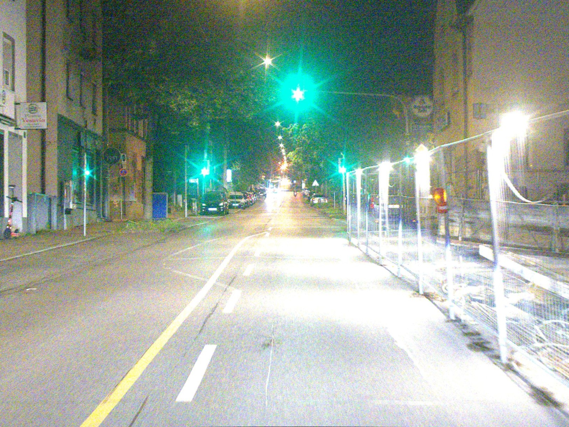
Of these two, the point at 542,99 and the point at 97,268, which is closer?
the point at 97,268

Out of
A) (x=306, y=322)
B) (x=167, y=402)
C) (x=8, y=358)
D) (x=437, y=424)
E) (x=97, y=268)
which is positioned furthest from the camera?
(x=97, y=268)

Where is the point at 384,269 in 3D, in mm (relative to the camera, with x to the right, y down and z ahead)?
(1923, 1078, 23400)

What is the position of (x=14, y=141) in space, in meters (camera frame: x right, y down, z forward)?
(-8.01, -2.12, 36.11)

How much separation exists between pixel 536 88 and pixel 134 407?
35769 millimetres

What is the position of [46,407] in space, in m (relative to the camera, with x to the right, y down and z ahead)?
(-1.72, 1.39, 8.80)

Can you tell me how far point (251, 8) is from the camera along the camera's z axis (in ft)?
151

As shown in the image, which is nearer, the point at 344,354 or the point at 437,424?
the point at 437,424

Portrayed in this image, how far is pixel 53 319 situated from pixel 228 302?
264 cm

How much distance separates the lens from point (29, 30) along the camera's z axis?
38.2 meters

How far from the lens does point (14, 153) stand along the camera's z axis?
36083 mm

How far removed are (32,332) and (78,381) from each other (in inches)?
149

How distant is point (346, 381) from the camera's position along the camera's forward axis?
9821 mm

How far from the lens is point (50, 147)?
44.4m

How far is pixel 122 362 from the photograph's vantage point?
10866mm

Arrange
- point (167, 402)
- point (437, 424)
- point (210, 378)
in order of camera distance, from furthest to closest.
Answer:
point (210, 378) > point (167, 402) > point (437, 424)

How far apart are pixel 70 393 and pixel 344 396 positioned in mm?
2090

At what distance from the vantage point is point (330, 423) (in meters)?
8.06

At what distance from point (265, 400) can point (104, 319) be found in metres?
6.04

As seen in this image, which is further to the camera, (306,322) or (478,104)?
(478,104)

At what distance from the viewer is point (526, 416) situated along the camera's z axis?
8.32 m

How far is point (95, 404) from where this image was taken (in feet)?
28.8

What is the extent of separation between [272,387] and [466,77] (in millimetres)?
39840
